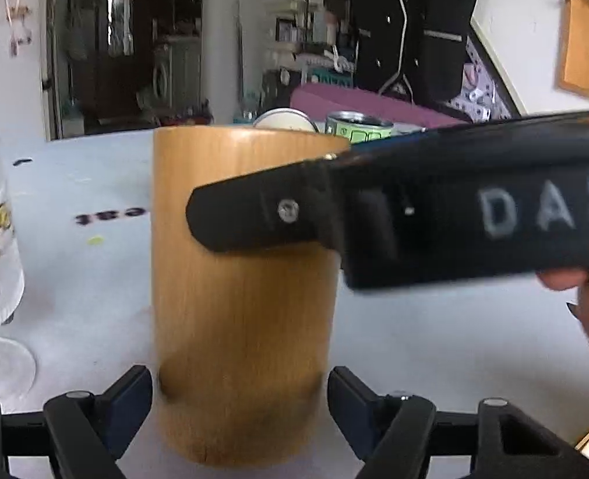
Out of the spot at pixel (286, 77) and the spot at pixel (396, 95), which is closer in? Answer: The spot at pixel (396, 95)
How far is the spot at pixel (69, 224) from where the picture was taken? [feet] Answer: 1.1 ft
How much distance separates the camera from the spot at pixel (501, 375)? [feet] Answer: 0.8 ft
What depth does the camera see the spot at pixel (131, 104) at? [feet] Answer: 13.7 ft
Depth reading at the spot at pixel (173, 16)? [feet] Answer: 13.0 ft
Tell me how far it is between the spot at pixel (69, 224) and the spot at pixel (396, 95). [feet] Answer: 3.3 ft
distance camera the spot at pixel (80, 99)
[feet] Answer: 12.6 ft
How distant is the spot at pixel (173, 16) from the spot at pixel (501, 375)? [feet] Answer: 15.2 ft
